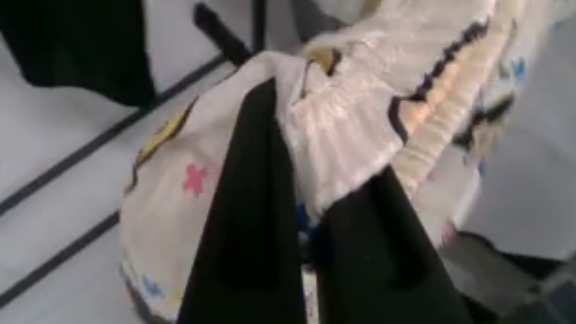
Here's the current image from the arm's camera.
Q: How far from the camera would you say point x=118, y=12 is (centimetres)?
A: Estimated at 64.2 cm.
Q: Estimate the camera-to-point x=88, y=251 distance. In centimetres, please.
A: Around 104.7 cm.
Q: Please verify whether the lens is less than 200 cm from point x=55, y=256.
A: yes
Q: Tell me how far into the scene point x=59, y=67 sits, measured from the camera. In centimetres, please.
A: Estimated at 76.8 cm.
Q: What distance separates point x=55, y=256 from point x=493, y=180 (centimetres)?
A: Just about 79.0 cm.
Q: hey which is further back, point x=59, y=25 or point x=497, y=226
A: Point x=497, y=226 is farther.
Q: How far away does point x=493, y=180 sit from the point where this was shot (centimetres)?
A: Maybe 115.4 cm.
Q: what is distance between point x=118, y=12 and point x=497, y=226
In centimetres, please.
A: Straight line: 78.1 cm.
